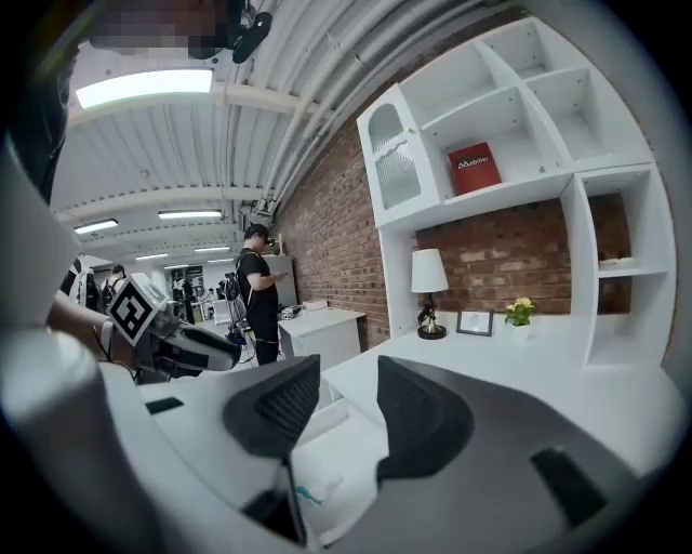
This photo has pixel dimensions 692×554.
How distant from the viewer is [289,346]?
1.582 metres

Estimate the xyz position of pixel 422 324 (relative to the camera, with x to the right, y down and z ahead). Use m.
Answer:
(0.416, 0.260, 0.838)

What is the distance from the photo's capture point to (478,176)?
0.468 metres

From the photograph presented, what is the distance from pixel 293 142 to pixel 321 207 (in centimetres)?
107.9

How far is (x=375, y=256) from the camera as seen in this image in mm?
1187

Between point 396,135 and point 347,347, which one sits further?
point 347,347

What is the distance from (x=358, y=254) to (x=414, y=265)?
70.2 centimetres

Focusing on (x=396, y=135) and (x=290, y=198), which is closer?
(x=396, y=135)

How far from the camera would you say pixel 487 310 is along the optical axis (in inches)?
22.04

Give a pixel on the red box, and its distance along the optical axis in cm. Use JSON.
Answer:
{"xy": [473, 167], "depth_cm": 47.3}

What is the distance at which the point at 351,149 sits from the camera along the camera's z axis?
1.242m

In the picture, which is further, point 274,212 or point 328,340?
point 274,212

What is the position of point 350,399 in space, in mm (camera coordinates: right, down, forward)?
(10, 327, 375)

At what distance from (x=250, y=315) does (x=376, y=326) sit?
3.592 ft

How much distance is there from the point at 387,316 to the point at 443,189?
0.893m

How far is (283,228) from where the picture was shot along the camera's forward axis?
10.111 ft

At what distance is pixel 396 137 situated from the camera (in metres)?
0.539

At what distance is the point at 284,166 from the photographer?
2164mm
